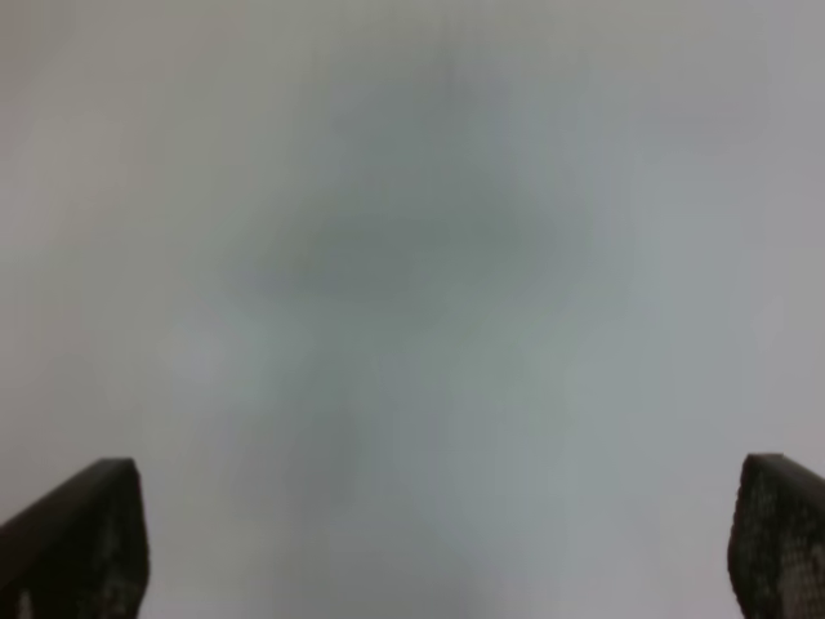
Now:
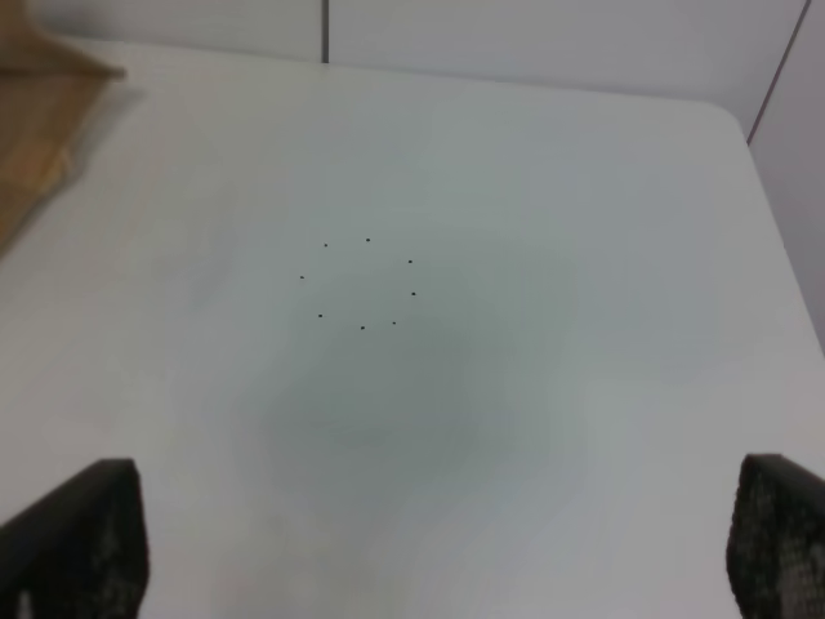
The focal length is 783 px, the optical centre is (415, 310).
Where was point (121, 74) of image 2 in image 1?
out of view
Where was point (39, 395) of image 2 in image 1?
[16, 221]
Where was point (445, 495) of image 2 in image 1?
[469, 339]
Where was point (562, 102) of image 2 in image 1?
out of view
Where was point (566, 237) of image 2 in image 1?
[622, 22]
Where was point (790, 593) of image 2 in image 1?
on the gripper
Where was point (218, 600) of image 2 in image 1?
[227, 450]
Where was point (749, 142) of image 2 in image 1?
out of view
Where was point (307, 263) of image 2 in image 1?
[312, 59]
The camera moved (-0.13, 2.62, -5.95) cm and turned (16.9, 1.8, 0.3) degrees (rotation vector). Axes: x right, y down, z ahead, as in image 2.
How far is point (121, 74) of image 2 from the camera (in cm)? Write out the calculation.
Same point in image 1: out of view, so can't triangulate
Depth by eye ~ 63.8 cm
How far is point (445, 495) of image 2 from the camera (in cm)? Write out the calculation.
Same point in image 1: (469, 339)
Lens distortion: small
Without the rotation = (469, 339) rotated by (-16.9, -1.8, -0.3) degrees = (447, 579)
Parallax in y = 579 - 495 = 84 px
Pixels from centre = 579 - 310 = 269 px
Depth = (focal length * move down - pixels from centre * move ahead) / parallax = (783 * 2.62 - 269 * (-5.95)) / 84 = (2051.46 - (-1600.55)) / 84 = 3652.01 / 84 = 43.5 cm
